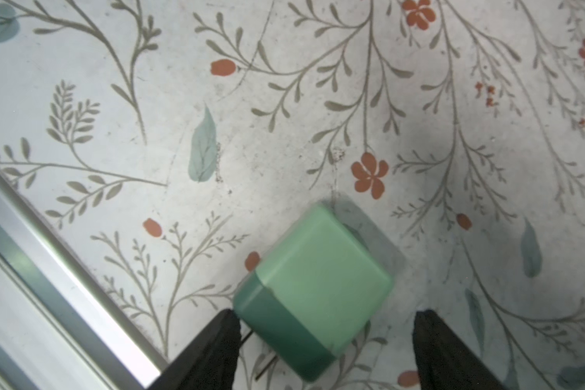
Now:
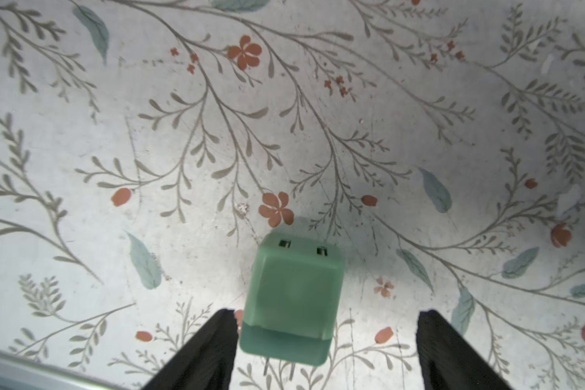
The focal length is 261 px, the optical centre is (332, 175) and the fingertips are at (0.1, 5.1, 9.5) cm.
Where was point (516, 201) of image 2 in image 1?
out of view
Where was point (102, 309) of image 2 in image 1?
[126, 171]
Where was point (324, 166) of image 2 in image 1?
[437, 161]
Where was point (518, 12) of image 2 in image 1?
out of view
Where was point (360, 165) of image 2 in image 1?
[472, 180]
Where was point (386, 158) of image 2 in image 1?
[498, 189]
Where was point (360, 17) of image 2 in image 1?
[535, 47]
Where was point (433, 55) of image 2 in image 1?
[583, 120]
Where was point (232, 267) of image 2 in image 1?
[293, 208]
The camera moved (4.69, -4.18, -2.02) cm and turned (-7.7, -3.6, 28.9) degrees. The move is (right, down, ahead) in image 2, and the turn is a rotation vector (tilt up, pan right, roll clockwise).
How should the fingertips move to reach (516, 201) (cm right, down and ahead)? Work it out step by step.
In image 1: out of view, so can't triangulate
Depth by eye ≈ 13.9 cm
Right of the camera = (x - centre x) × depth / focal length = (516 - 332) × 13.9 / 261 = 9.8 cm
Down from the camera = (y - centre y) × depth / focal length = (201 - 175) × 13.9 / 261 = 1.4 cm
Offset = (right, down, depth) - fingertips = (9.8, 1.4, 13.9) - (0.1, 5.1, 9.5) = (9.7, -3.7, 4.4) cm
Is that point where the fingertips would close? no
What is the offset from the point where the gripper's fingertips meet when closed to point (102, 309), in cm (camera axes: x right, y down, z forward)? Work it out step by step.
In image 1: (126, 171)
Lens distortion: small, but non-square pixels can throw off triangulation
Depth by eye ≈ 13.6 cm
Right of the camera ≈ -12.0 cm
Down from the camera ≈ 6.5 cm
Offset = (right, down, depth) - fingertips = (-12.0, 6.5, 13.6) - (0.1, 5.1, 9.5) = (-12.1, 1.4, 4.1) cm
Is that point where the fingertips would close? no
